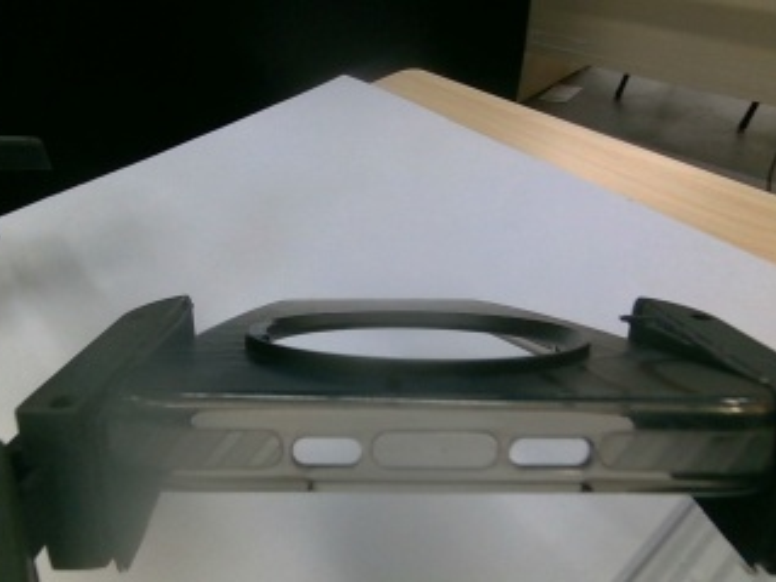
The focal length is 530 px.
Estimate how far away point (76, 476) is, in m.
0.065
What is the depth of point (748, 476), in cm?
6.6
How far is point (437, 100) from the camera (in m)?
0.603
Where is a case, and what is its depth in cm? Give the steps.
Pixel: (418, 449)
Opposite edges: (120, 393), (772, 399)
Span in pixels = sqrt((772 - 120)**2 + (399 - 393)**2) = 652 px
Physical span ~ 8.3 cm
Distance from the camera = focal length * physical span / span in pixels = 530 * 8.3 / 652 = 6.7 cm
